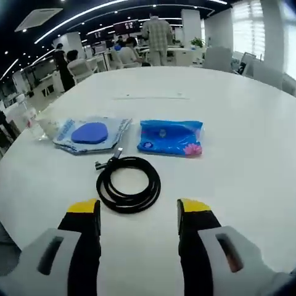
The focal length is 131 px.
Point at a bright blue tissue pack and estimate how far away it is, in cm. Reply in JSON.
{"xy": [171, 137], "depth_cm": 26.6}
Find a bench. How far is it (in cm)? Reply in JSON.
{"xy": [246, 136], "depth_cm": 25.2}
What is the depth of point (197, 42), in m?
2.23
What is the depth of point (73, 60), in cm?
211.5
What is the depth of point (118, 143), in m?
0.30
